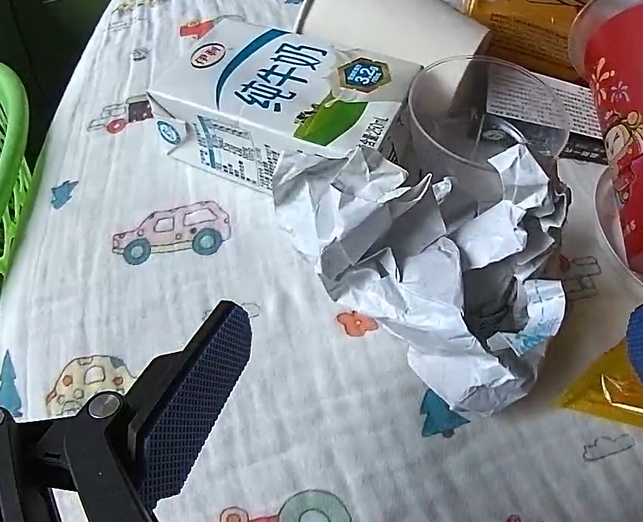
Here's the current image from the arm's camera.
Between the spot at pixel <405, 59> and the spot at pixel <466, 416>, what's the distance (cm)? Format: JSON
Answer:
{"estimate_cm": 15.1}
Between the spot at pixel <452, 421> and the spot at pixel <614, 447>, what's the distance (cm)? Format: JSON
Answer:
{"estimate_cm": 6.2}
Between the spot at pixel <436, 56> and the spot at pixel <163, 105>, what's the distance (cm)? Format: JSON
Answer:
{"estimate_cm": 12.3}
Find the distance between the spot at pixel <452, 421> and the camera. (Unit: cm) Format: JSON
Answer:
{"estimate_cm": 15.1}
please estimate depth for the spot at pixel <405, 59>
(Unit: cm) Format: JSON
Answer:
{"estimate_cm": 19.1}
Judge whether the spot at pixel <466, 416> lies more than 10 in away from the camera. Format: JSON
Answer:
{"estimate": false}
